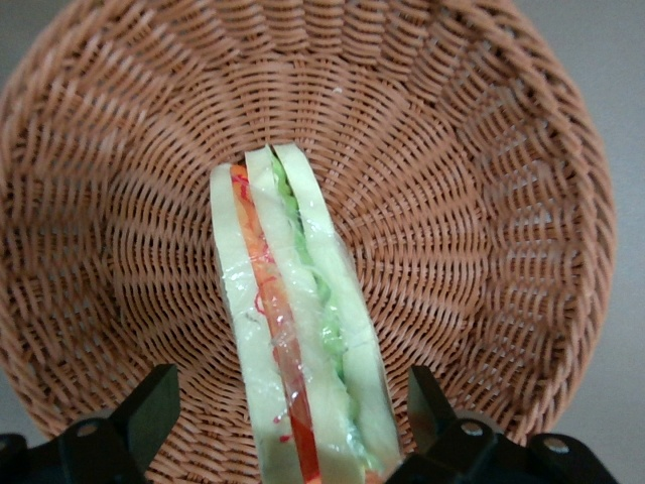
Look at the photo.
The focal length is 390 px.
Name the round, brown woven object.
A wicker basket

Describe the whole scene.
A round, brown woven basket sits on a grey surface, seen from above. Inside it is a sandwich in clear wrapping, with pale bread and layers of orange-red and green filling. Two black gripper fingers reach in from the bottom edge of the photo.

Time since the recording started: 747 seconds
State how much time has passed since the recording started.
747 seconds have passed since the recording started.

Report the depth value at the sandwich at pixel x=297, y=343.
roughly 13.6 cm

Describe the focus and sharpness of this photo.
Slightly soft and a little grainy

